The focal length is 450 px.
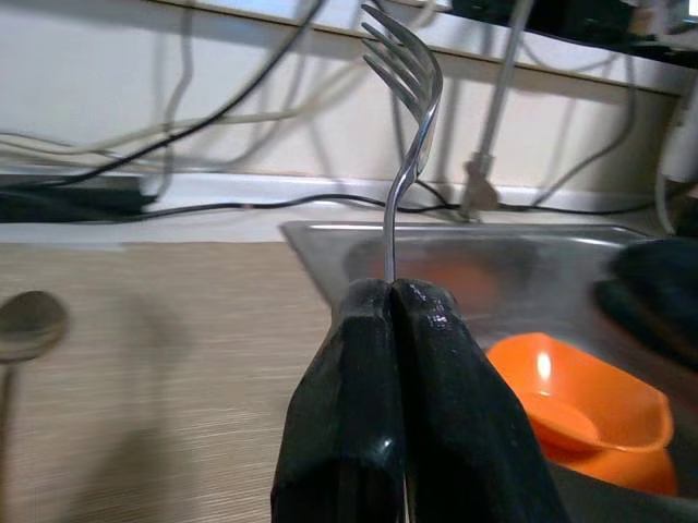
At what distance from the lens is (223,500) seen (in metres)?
0.17

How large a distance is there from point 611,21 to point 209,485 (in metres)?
0.76

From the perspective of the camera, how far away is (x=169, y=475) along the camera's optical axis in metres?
0.17

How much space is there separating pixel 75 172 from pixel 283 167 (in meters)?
0.22

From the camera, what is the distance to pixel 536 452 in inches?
2.28

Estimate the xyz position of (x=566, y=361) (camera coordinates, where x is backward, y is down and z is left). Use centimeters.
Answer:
(-55.5, 13.0, -27.3)

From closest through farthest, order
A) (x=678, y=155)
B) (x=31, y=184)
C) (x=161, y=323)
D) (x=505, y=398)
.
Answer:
1. (x=505, y=398)
2. (x=161, y=323)
3. (x=31, y=184)
4. (x=678, y=155)

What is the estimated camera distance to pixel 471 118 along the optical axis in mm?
598

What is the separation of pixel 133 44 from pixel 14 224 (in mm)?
201

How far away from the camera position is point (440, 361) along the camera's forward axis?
6.6 centimetres

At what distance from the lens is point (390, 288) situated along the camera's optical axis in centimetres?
9.6

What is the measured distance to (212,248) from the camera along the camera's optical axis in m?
0.39

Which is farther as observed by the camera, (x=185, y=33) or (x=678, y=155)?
(x=678, y=155)

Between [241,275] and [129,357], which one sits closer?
[129,357]

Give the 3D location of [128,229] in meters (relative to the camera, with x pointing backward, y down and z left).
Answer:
(-0.410, -0.028, 0.210)

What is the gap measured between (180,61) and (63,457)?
38.7cm

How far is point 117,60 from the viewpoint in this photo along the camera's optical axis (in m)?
0.42
